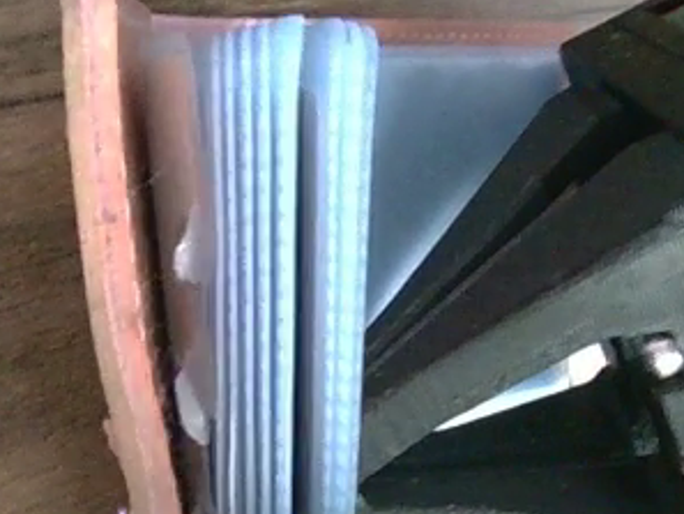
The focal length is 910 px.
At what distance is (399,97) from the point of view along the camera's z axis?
0.14 meters

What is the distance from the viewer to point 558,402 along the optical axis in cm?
14.8

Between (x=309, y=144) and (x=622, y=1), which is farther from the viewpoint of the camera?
(x=622, y=1)

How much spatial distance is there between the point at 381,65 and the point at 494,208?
0.093ft

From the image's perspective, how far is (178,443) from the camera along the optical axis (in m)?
0.09

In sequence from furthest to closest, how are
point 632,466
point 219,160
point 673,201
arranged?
1. point 632,466
2. point 673,201
3. point 219,160

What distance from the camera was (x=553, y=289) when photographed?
11.0 cm

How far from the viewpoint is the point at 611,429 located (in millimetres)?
145

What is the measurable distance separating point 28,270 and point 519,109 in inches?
3.33

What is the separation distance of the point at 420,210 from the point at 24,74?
6.5cm

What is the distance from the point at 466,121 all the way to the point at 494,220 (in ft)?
0.08

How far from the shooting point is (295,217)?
80 mm

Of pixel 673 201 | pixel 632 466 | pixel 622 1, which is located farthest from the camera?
pixel 622 1

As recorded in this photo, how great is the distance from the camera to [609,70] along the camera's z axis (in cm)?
13.8

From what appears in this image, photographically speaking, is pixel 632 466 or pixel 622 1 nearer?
pixel 632 466

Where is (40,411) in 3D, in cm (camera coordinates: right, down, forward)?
(-4.2, 2.2, 12.3)

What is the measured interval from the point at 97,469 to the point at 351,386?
0.207ft

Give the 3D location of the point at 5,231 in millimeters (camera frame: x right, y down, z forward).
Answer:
(-45, -3, 117)

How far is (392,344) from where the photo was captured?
0.13m

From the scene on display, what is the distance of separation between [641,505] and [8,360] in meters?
0.09

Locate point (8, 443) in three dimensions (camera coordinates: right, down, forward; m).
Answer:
(-0.046, 0.026, 0.121)

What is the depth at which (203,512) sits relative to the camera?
86 mm

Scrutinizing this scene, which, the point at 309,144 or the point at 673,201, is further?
the point at 673,201
